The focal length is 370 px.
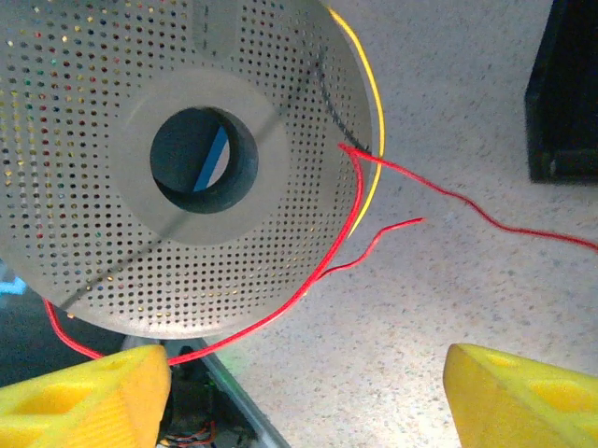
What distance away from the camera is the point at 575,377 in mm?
71

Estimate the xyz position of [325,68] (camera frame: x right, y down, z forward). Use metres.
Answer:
(0.014, -0.086, 0.196)

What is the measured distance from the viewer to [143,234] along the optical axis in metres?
0.179

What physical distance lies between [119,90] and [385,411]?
1.050 ft

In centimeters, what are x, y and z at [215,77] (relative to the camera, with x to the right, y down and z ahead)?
(-4.0, -7.2, 17.3)

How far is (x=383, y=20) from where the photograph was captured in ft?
1.537

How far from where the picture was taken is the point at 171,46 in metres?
0.162

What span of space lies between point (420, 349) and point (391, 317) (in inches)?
1.55

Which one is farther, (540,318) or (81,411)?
(540,318)

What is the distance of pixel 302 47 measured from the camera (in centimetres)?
18.7

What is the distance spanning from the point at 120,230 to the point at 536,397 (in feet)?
0.559

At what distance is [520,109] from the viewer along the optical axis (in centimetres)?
31.6

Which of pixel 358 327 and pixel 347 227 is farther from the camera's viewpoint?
pixel 358 327

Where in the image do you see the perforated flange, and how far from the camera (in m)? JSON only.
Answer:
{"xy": [103, 233], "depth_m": 0.170}

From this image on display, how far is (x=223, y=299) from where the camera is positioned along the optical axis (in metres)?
0.209

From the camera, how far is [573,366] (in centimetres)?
24.5

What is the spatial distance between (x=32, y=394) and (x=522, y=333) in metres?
0.299

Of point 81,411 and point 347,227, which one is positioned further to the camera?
point 347,227
